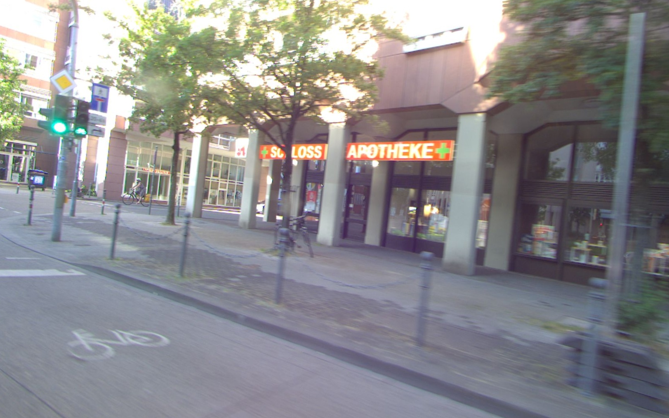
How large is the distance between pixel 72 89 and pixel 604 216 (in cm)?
1399

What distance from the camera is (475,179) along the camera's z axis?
10.7 metres

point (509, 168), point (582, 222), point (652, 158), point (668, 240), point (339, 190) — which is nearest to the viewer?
point (652, 158)

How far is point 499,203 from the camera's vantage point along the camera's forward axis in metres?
12.9

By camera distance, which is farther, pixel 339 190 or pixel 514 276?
pixel 339 190

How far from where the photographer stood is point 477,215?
10.7m

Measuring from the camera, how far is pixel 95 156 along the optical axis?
3341cm

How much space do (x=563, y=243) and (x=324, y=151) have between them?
812 cm

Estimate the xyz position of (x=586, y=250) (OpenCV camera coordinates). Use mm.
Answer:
(7044, 1131, 11363)

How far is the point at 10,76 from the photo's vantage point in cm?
3325

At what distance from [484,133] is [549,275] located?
4.69 metres

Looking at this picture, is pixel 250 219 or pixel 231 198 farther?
pixel 231 198

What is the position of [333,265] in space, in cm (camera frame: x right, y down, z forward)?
(-2, 133, 1001)

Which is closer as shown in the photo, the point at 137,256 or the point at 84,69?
the point at 137,256

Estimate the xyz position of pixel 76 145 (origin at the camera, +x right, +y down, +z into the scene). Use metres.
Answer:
(-9.30, -2.21, 14.70)

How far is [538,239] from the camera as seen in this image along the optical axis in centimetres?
1261

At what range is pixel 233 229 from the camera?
1687 centimetres

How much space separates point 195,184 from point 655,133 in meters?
19.0

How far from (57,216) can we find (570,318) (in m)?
16.0

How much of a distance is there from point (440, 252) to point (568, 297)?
5401mm

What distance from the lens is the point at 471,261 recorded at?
10692 millimetres

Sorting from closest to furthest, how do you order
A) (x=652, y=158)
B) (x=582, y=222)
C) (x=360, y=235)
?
(x=652, y=158) < (x=582, y=222) < (x=360, y=235)

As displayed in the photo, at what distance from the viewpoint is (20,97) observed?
36086mm
